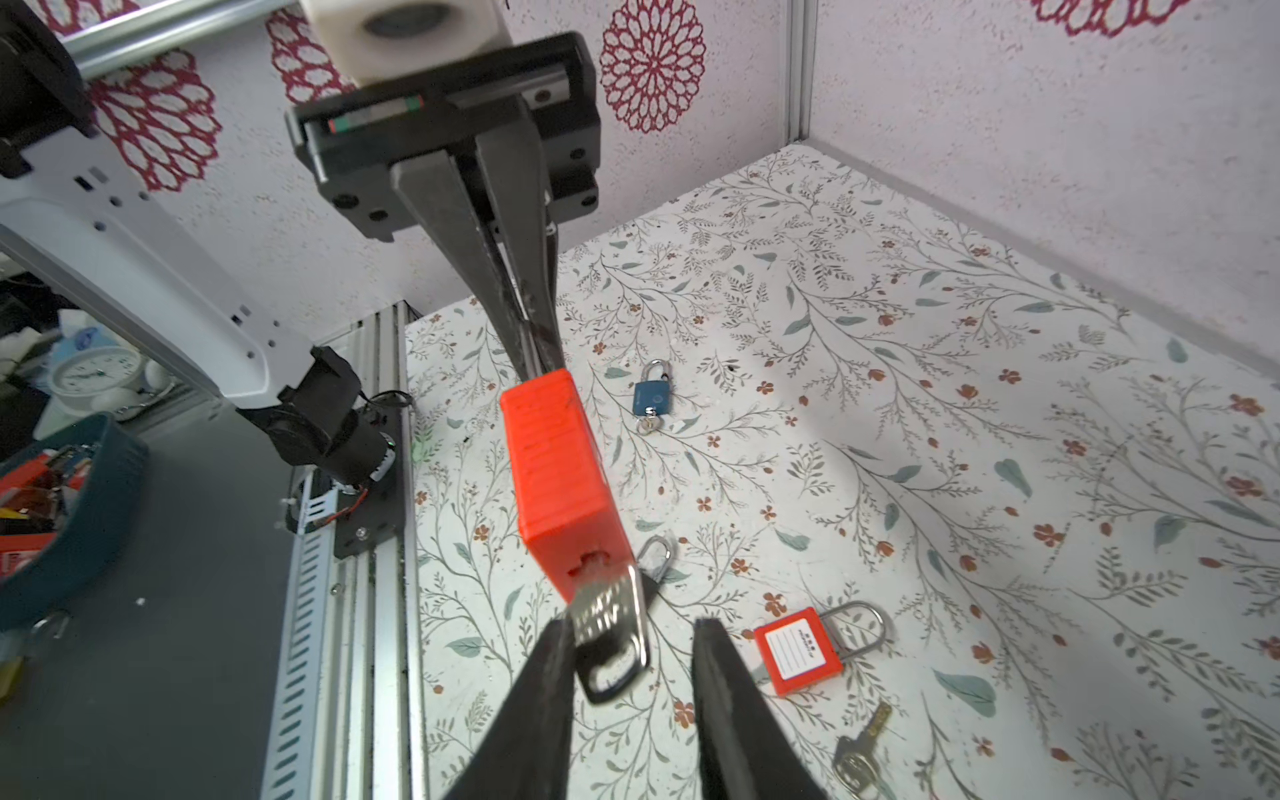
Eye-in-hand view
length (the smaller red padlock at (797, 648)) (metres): 0.094
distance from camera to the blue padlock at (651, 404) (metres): 0.467
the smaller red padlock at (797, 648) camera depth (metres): 0.300
